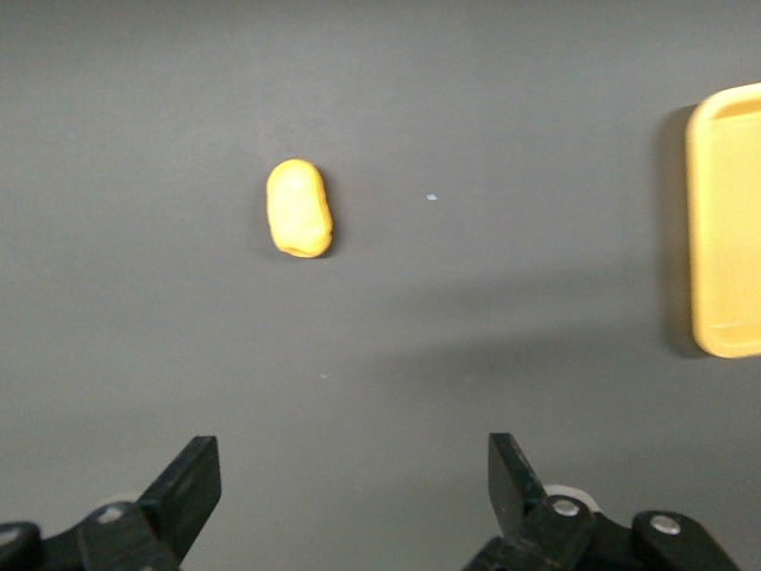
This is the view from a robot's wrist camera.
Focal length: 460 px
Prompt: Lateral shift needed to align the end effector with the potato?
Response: 0.068 metres to the left

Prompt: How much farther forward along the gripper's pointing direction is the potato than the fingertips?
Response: 0.272 metres

